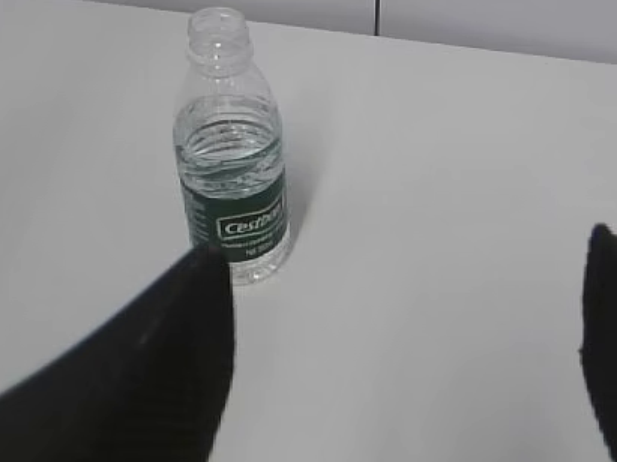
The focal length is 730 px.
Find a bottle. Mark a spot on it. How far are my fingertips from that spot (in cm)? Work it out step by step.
Where the fingertips would meet: at (409, 278), depth: about 12.1 cm
Bottle: at (234, 159), depth: about 40.2 cm
Forward = object depth - fingertip depth = 40.2 - 12.1 = 28.1 cm
Right of the fingertips: about -9.8 cm
Down from the fingertips: about -0.6 cm
Total distance = sqrt(forward^2 + right^2 + down^2) = sqrt(28.1^2 + (-9.8)^2 + (-0.6)^2) = 29.8 cm
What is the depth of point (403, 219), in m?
0.516
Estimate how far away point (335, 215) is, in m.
0.514
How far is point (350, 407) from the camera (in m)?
0.407
